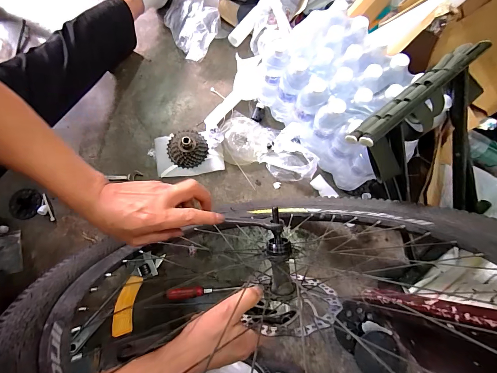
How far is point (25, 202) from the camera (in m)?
0.686
